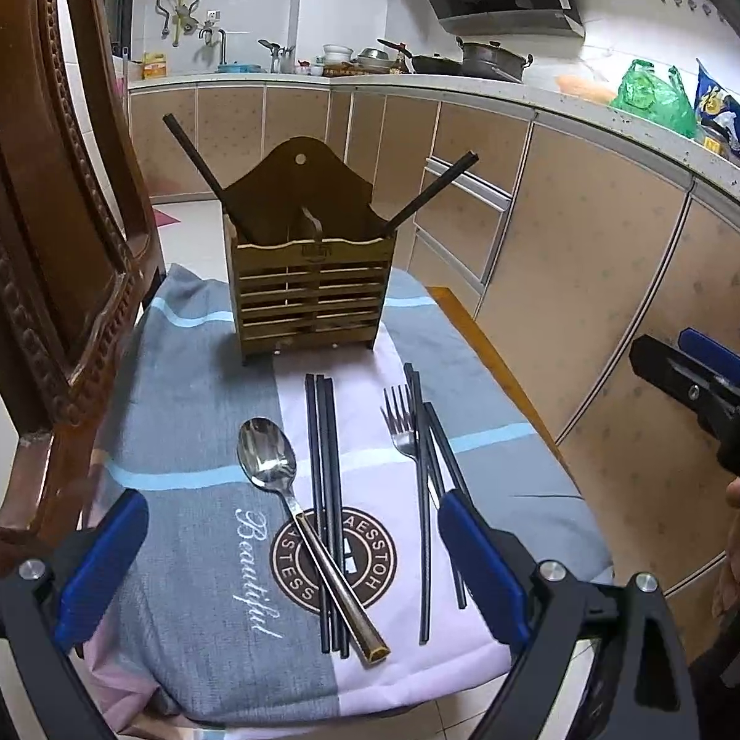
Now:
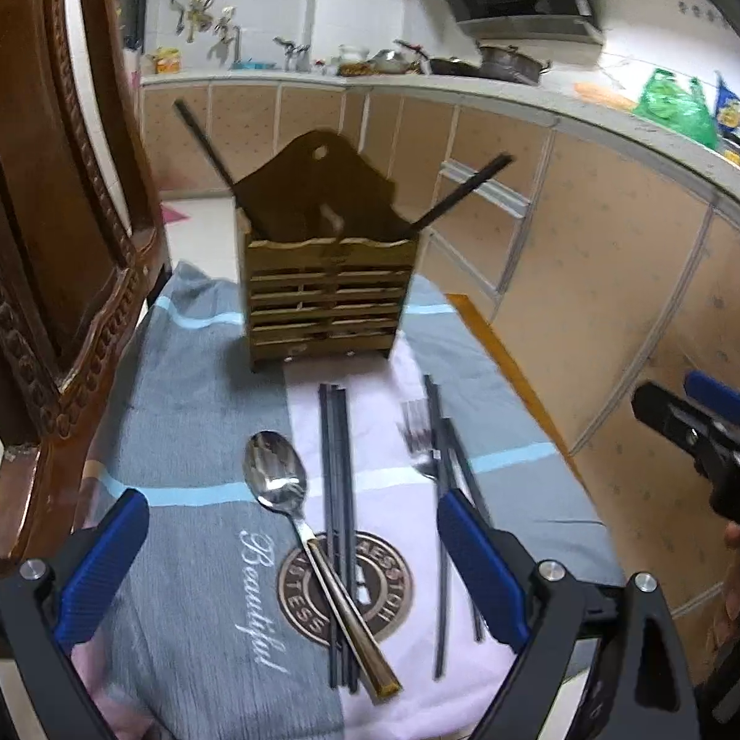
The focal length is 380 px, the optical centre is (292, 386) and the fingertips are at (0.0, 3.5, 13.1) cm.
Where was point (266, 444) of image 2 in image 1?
[258, 429]
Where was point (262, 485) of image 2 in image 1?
[254, 466]
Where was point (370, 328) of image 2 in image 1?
[352, 321]
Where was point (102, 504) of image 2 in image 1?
[108, 491]
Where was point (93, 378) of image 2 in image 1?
[97, 373]
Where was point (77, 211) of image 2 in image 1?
[78, 217]
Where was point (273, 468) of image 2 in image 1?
[265, 451]
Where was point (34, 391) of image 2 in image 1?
[48, 383]
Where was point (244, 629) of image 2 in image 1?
[242, 598]
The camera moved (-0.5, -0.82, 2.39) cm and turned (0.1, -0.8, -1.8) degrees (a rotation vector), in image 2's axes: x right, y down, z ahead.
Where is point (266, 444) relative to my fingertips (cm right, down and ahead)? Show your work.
Match in image 1: (258, 429)
Lens distortion: too large to triangulate
Estimated depth ≈ 26.8 cm
Right of the camera = (x - centre x) × depth / focal length = (266 - 292) × 26.8 / 380 = -1.8 cm
Down from the camera = (y - centre y) × depth / focal length = (444 - 386) × 26.8 / 380 = 4.1 cm
Offset = (right, down, depth) - fingertips = (-1.8, 4.1, 26.8) - (0.0, 3.5, 13.1) = (-1.8, 0.6, 13.7) cm
Between the fingers? no
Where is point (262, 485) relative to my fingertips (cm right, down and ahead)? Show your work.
Match in image 1: (254, 466)
Lens distortion: small
Without the rotation = (254, 466) rotated by (-0.1, 0.8, 1.8) degrees = (257, 465)
Disparity in y = 465 - 485 = -20 px
Pixels from centre = 465 - 386 = 79 px
Depth = (focal length × move down - pixels from centre × move ahead) / disparity = (380 × (-0.82) - 79 × 2.39) / (-20) = (-311.6 - 188.81) / (-20) = -500.41 / (-20) = 25.0 cm
Right of the camera ≈ -2.0 cm
Down from the camera ≈ 6.7 cm
Offset = (right, down, depth) - fingertips = (-2.0, 6.7, 25.0) - (0.0, 3.5, 13.1) = (-2.0, 3.2, 11.9) cm
Between the fingers? no
